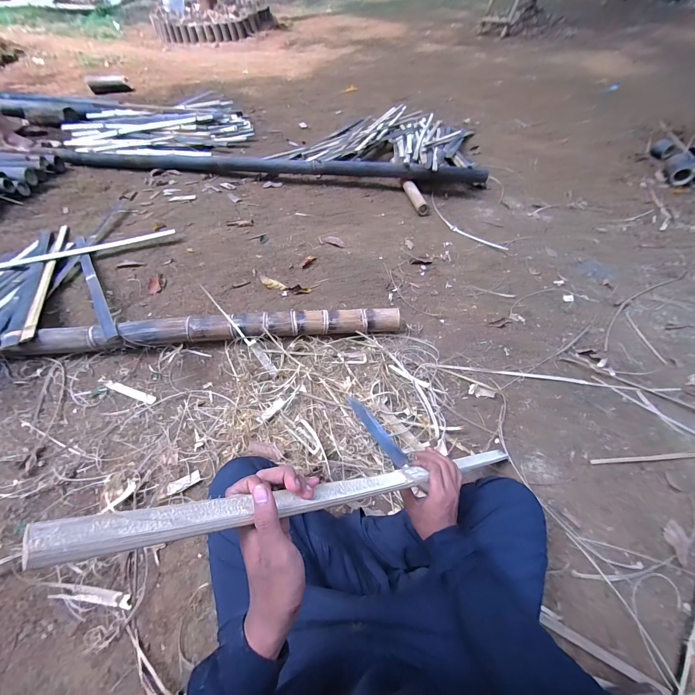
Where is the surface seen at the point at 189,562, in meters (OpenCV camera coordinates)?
(-0.347, 0.471, 0.689)

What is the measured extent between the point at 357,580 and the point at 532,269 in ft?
4.41

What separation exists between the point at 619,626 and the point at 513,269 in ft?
3.74

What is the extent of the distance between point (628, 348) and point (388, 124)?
2134 millimetres

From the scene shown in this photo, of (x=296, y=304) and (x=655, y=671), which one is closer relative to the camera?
(x=655, y=671)

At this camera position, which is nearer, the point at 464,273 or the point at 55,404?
the point at 55,404

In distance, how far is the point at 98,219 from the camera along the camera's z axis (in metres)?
1.56

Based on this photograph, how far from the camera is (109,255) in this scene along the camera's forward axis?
1.35m

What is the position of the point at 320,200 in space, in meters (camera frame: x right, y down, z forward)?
(-0.152, -0.819, 1.746)

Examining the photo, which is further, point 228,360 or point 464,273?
point 464,273

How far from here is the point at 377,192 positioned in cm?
178.5

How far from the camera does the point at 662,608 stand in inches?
25.56

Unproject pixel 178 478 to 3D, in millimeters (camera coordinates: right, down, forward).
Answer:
(-429, 331, 796)

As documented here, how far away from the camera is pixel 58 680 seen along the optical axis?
0.58 meters

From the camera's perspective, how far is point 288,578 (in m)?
0.27

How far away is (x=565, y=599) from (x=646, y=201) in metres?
2.28

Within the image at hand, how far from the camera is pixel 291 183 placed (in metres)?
1.89

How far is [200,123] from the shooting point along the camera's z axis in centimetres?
217.3

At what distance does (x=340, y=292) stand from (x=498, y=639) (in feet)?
3.34

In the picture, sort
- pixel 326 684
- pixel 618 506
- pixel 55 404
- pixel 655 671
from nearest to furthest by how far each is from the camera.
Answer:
1. pixel 326 684
2. pixel 655 671
3. pixel 618 506
4. pixel 55 404

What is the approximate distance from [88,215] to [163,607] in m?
1.80

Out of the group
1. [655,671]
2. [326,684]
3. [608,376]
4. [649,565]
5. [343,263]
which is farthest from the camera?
[343,263]

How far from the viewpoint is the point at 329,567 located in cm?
54.0
